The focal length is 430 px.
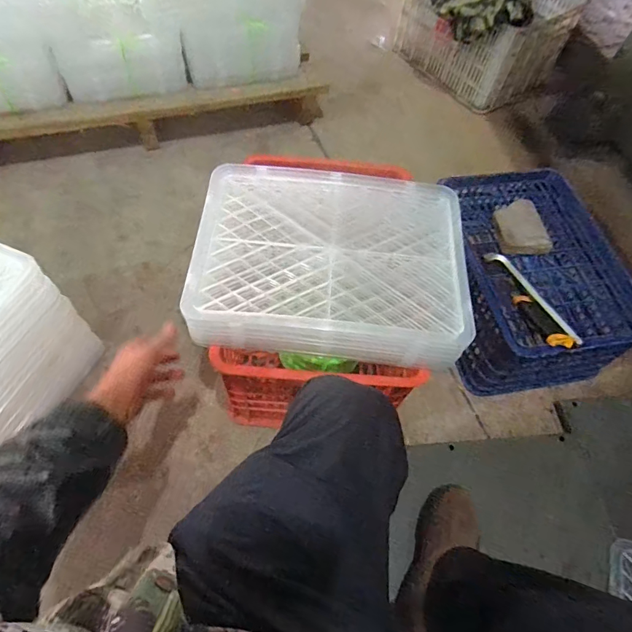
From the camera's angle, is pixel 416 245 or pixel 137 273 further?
pixel 137 273

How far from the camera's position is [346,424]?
0.424 meters

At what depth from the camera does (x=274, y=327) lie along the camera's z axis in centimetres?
60.8

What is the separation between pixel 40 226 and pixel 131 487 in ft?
2.406

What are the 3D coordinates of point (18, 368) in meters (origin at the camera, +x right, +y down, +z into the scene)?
(-0.512, 0.091, 0.711)

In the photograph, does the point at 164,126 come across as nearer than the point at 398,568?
No

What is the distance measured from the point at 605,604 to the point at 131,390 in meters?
0.518

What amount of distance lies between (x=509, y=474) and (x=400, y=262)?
0.504 m

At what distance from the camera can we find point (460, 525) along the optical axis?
0.735 m

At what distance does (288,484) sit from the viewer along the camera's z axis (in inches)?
15.97

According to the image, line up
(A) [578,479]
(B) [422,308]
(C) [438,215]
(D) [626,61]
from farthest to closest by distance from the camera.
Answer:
(D) [626,61] > (A) [578,479] > (C) [438,215] > (B) [422,308]

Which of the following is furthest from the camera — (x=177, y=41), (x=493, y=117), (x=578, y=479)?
(x=493, y=117)

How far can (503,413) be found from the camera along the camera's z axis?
3.077 ft

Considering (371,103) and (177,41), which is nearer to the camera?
(177,41)

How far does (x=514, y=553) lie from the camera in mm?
788

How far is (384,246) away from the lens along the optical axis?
69.2cm

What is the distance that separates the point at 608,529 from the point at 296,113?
4.095 feet

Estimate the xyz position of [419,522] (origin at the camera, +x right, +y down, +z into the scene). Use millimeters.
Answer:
(191, 384, 794)

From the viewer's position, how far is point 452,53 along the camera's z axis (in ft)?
4.462

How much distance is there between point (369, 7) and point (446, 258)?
1419mm

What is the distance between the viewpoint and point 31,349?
0.722 metres

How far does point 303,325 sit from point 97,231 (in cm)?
75.5

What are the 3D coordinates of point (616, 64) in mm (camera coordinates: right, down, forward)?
(786, -659, 1217)
